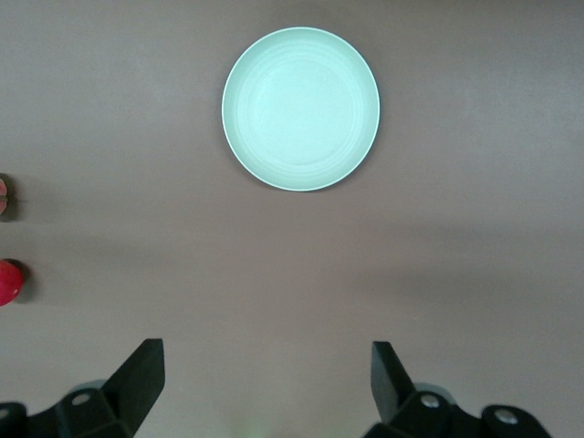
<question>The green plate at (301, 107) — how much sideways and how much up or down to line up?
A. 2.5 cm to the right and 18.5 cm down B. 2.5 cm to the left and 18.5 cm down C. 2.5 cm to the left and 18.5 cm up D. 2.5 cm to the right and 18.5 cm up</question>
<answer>D</answer>
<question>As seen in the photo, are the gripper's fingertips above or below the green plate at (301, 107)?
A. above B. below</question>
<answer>B</answer>
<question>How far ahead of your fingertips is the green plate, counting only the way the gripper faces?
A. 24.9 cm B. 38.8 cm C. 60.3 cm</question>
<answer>B</answer>
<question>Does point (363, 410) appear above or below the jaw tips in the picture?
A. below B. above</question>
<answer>A</answer>
